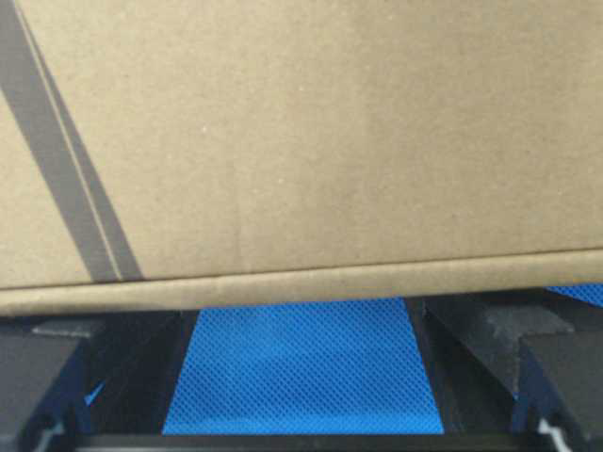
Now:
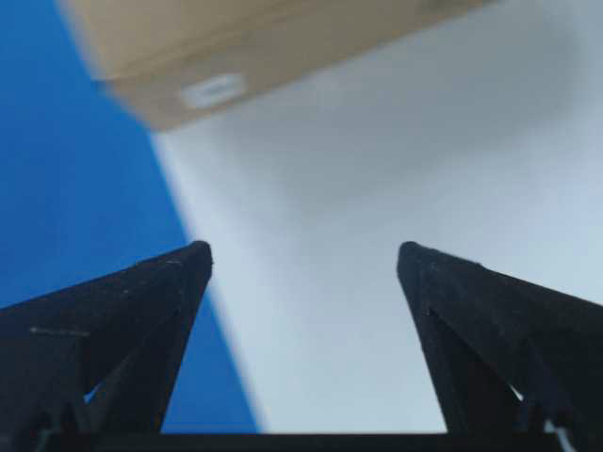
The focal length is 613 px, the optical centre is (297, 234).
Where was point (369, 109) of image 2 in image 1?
out of view
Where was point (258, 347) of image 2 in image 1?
out of view
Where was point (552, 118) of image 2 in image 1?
out of view
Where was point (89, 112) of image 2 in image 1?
out of view
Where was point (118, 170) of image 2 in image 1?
out of view
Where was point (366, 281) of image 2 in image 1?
out of view
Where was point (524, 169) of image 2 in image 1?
out of view
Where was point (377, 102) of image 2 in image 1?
out of view
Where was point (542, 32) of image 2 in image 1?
out of view
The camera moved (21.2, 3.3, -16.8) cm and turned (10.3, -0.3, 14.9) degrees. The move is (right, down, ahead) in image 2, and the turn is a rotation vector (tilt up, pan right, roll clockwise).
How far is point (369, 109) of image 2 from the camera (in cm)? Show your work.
Match in image 1: out of view, so can't triangulate
Estimated depth ≈ 32.7 cm
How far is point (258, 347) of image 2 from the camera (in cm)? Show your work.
Match in image 1: out of view, so can't triangulate
Estimated depth ≈ 33.7 cm
